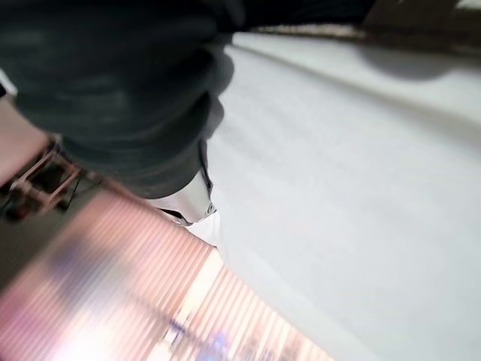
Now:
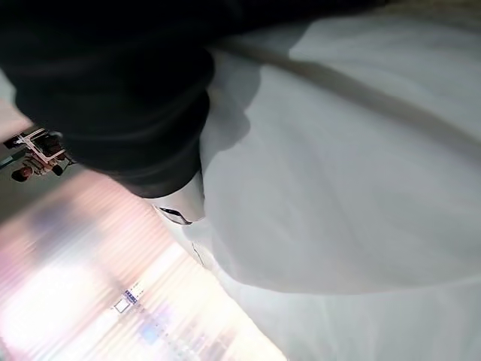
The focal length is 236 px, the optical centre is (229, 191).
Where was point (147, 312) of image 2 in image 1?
[201, 339]
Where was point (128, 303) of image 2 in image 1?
[177, 332]
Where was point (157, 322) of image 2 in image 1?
[214, 347]
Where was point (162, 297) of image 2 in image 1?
[212, 318]
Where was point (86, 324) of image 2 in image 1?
out of view
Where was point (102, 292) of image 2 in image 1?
[146, 327]
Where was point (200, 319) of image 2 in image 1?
[259, 333]
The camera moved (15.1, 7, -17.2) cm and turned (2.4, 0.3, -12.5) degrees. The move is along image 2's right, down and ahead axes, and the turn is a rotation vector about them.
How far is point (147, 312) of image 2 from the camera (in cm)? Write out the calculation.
Match in image 1: (201, 339)
Lens distortion: small
Corrected for the turn = (201, 339) rotated by (-2.4, -0.3, 12.5) degrees = (166, 343)
Parallax in y = 343 - 312 = 31 px
Pixels from centre = 343 - 191 = 152 px
Depth = (focal length * move down - pixels from centre * move ahead) / parallax = (236 * 7 - 152 * (-17.2)) / 31 = (1652 - (-2614.4)) / 31 = 4266.4 / 31 = 137.6 cm
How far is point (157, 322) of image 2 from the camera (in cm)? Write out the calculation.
Match in image 1: (214, 347)
Lens distortion: small
Corrected for the turn = (214, 347) rotated by (-2.4, -0.3, 12.5) degrees = (177, 354)
Parallax in y = 354 - 322 = 32 px
Pixels from centre = 354 - 191 = 163 px
Depth = (focal length * move down - pixels from centre * move ahead) / parallax = (236 * 7 - 163 * (-17.2)) / 32 = (1652 - (-2803.6)) / 32 = 4455.6 / 32 = 139.2 cm
